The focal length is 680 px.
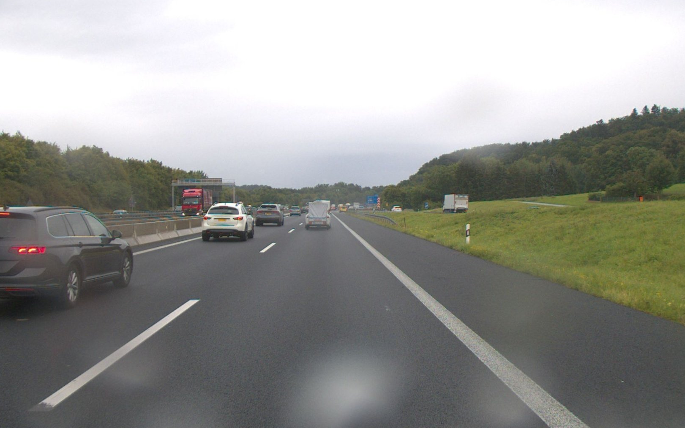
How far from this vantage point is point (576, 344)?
783 cm

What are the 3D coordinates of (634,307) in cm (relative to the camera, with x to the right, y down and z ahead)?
(467, 143, 1094)

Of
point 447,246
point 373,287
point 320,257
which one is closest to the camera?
point 373,287

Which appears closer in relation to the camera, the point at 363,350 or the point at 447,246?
the point at 363,350

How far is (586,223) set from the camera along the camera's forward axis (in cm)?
2826

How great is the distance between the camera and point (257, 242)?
29373 mm

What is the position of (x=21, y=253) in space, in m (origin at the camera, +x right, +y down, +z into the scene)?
(-4.03, 0.47, 8.55)

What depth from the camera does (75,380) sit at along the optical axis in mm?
5875

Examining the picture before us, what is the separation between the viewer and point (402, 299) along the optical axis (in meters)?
11.6

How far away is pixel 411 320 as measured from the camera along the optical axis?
371 inches

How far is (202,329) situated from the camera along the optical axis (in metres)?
8.61

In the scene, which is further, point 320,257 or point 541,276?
point 320,257

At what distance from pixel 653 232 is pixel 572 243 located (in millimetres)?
3953

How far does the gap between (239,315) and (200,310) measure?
75 cm

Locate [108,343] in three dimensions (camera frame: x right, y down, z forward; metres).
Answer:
(-2.63, 1.39, 7.69)

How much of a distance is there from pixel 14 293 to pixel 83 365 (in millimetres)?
2632

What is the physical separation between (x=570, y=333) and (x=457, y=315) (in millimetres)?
1886

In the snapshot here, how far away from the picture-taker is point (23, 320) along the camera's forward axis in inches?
356

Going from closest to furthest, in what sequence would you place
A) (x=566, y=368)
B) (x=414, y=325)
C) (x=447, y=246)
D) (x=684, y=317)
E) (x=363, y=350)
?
(x=566, y=368) < (x=363, y=350) < (x=414, y=325) < (x=684, y=317) < (x=447, y=246)

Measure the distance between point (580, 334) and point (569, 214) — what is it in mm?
27354

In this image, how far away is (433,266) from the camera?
1817cm

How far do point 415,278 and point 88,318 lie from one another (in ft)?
25.2

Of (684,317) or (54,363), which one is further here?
(684,317)
